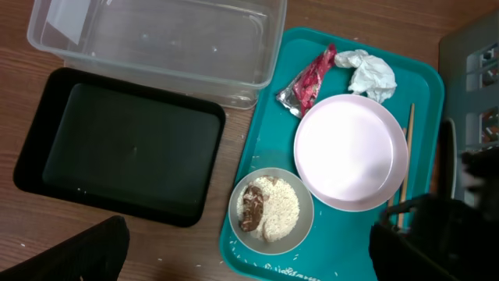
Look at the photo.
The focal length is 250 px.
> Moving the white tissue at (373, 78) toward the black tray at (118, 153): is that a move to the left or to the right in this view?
left
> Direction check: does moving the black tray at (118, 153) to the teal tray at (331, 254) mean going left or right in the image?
right
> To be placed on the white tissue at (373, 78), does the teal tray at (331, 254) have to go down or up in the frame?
up
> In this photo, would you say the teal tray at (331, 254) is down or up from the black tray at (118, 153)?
down
